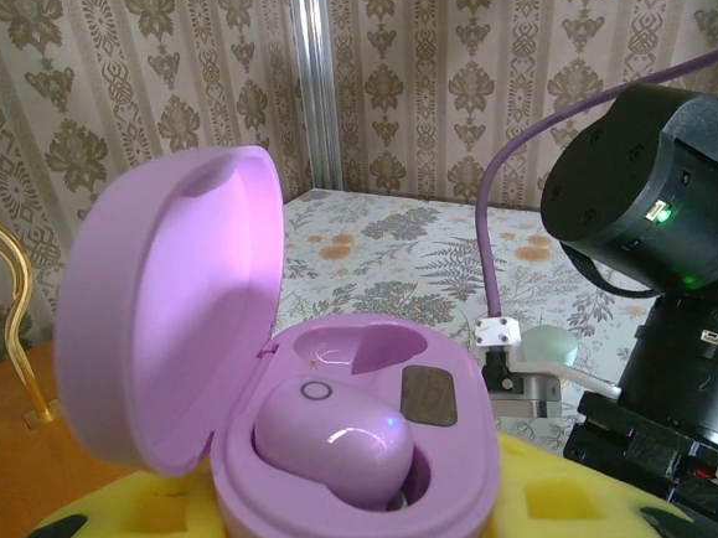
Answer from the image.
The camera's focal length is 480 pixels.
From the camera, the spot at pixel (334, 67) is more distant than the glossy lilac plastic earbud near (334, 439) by 742 millimeters.
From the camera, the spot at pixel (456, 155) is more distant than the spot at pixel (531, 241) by 162 millimeters.
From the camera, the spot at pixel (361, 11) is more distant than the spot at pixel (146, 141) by 173 millimeters.
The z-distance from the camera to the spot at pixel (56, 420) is 351 millimeters.
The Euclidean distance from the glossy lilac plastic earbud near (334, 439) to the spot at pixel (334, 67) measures 822 millimeters.
